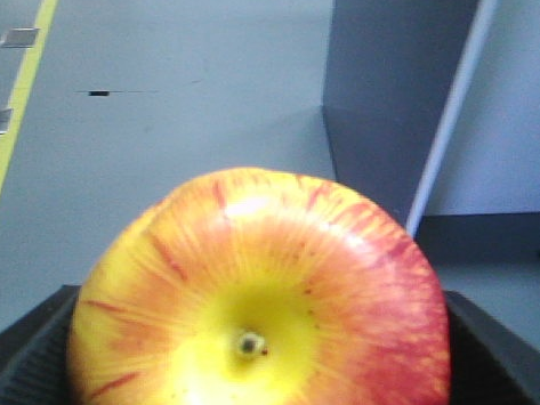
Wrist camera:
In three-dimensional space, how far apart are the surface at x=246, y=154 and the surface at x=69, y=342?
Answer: 1.59 m
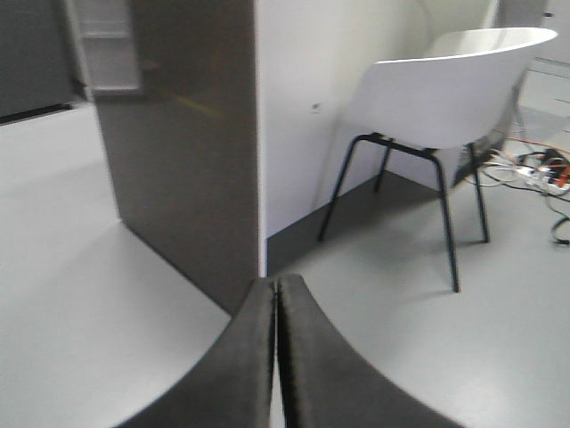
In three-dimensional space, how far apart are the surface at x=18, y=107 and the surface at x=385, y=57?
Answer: 2.04 m
